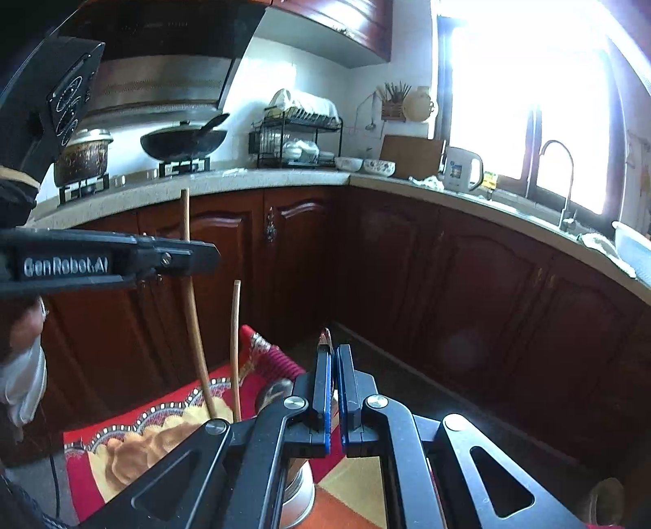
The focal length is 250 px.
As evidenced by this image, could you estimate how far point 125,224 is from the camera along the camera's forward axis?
1.524ft

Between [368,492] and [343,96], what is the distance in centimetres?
193.6

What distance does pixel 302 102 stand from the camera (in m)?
1.000

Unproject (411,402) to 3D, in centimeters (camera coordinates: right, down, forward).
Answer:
(33.8, 45.8, 90.5)

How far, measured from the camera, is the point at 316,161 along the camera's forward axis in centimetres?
121.7

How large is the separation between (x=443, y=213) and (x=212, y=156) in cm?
106.6

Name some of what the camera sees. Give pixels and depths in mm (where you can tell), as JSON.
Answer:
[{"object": "wok", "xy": [183, 142], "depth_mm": 598}, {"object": "metal spoon", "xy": [325, 337]}, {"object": "red patterned cloth", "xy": [162, 431], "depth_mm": 268}]

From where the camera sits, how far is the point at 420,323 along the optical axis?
936 millimetres

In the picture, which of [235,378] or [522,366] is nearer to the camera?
[235,378]

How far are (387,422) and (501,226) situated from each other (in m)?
0.781

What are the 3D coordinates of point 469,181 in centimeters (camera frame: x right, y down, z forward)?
(67.0, -50.9, 96.9)

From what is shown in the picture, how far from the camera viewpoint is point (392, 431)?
6.3 centimetres

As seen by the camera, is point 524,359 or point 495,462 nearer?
point 495,462

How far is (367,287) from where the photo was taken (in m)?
1.076

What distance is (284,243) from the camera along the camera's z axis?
2.907ft

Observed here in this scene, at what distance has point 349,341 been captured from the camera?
122.1 cm

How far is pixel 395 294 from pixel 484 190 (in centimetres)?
71.3

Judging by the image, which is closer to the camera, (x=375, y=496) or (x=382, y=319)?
(x=375, y=496)
